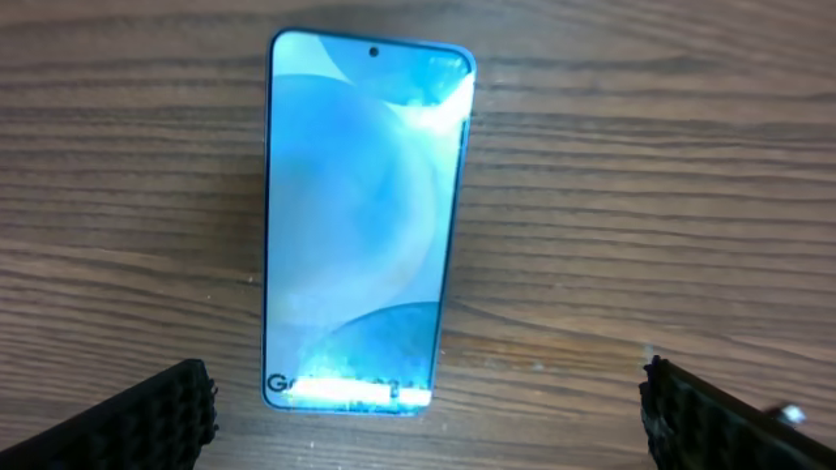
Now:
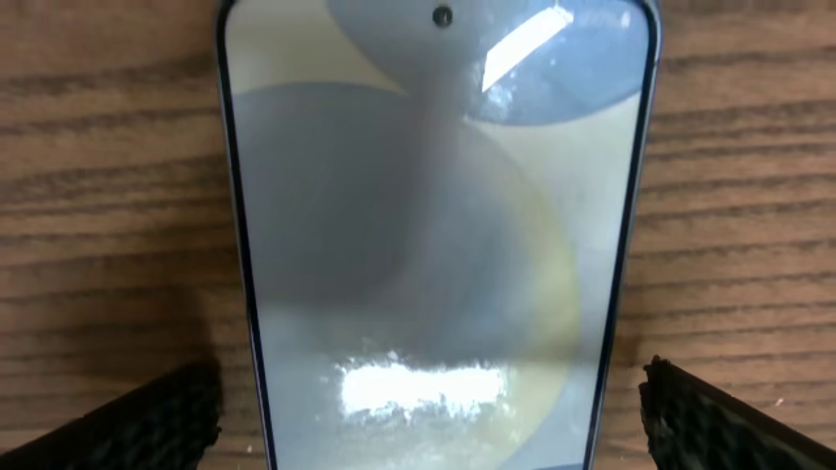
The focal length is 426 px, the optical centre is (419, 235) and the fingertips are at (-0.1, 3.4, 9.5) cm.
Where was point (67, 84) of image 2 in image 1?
[189, 63]
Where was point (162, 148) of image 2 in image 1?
[231, 99]
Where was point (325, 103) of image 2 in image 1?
[316, 86]
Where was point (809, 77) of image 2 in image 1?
[558, 102]
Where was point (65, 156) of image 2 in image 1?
[182, 99]
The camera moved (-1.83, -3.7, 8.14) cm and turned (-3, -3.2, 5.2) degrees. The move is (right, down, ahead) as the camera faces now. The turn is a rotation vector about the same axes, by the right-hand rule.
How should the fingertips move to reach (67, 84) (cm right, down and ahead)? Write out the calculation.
In image 1: (189, 63)
Lens distortion: small
With the camera's turn undone = (189, 63) rotated by (3, 3.2, -5.2) degrees = (199, 63)
Disparity in x = 199 − 67 = 132 px
Pixels from centre = 199 − 419 = -220 px
Depth = (focal length × move right − pixels from centre × move ahead) / disparity = (426 × (-1.83) − (-220) × 8.14) / 132 = (-779.58 − (-1790.8)) / 132 = 1011.22 / 132 = 7.7 cm
Right of the camera = (x − centre x) × depth / focal length = (67 − 419) × 7.7 / 426 = -6.4 cm
Down from the camera = (y − centre y) × depth / focal length = (84 − 235) × 7.7 / 426 = -2.7 cm
From the fingertips = (right, down, depth) − fingertips = (-6.4, -2.7, 7.7) − (-0.1, 3.4, 9.5) = (-6.3, -6.1, -1.8) cm
Would the fingertips close on that exact spot? no
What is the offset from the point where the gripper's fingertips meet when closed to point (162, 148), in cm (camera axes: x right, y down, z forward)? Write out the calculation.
In image 1: (231, 99)
Lens distortion: small
With the camera's turn undone = (231, 99) rotated by (3, 3.2, -5.2) degrees = (243, 94)
Disparity in x = 243 − 162 = 81 px
Pixels from centre = 243 − 419 = -176 px
Depth = (focal length × move right − pixels from centre × move ahead) / disparity = (426 × (-1.83) − (-176) × 8.14) / 81 = (-779.58 − (-1432.64)) / 81 = 653.06 / 81 = 8.1 cm
Right of the camera = (x − centre x) × depth / focal length = (162 − 419) × 8.1 / 426 = -4.9 cm
Down from the camera = (y − centre y) × depth / focal length = (148 − 235) × 8.1 / 426 = -1.7 cm
From the fingertips = (right, down, depth) − fingertips = (-4.9, -1.7, 8.1) − (-0.1, 3.4, 9.5) = (-4.8, -5.1, -1.4) cm
Would the fingertips close on that exact spot? no
